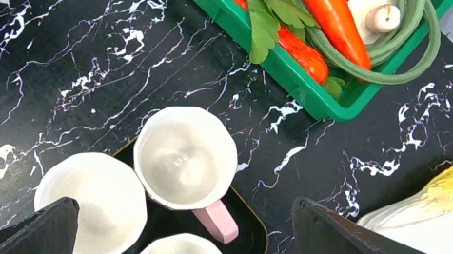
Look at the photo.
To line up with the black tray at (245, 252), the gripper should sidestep right.
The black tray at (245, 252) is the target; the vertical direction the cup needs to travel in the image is down.
